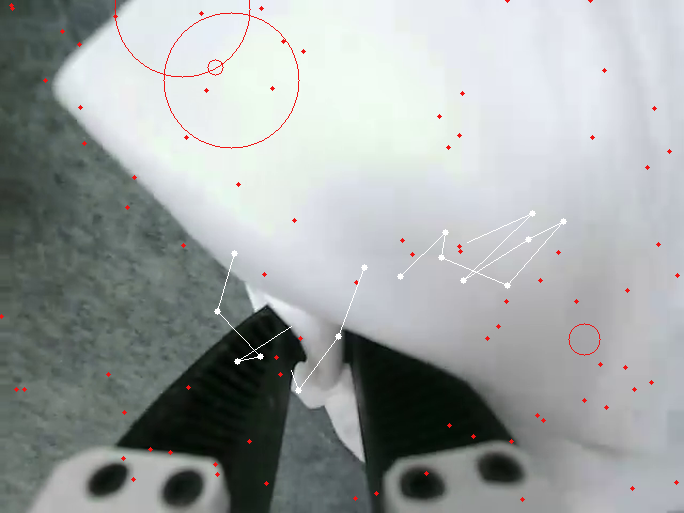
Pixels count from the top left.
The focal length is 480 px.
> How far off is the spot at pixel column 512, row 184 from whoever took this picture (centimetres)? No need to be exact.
11
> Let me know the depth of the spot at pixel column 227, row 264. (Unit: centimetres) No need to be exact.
13
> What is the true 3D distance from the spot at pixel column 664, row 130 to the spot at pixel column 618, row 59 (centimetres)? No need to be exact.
2
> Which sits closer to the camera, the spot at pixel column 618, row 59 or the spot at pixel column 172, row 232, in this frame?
spot at pixel column 618, row 59
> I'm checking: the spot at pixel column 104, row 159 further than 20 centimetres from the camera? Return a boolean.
false
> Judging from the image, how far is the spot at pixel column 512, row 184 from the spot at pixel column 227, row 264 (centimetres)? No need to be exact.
7
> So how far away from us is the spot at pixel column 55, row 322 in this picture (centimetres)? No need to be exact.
15
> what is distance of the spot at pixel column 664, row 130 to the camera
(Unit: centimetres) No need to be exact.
11
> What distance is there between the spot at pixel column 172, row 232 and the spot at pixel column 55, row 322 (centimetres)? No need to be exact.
5
